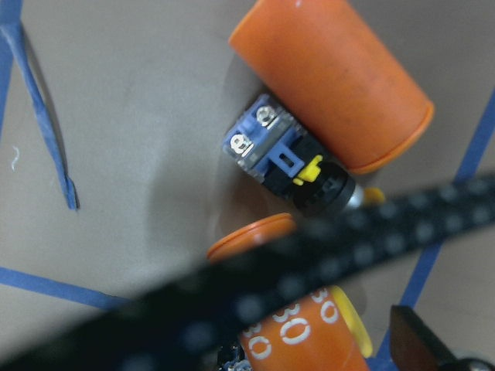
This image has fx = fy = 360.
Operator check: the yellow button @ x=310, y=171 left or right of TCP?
Right

